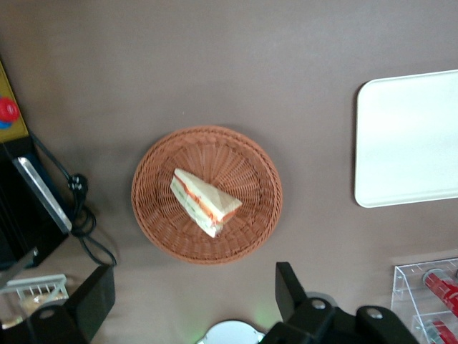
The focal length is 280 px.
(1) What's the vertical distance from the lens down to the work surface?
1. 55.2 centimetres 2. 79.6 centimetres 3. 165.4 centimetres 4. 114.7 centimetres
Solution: 1.
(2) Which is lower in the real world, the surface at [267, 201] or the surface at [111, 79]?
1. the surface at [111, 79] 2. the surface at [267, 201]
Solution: 1.
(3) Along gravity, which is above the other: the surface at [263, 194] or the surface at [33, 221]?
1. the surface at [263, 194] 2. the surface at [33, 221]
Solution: 2.
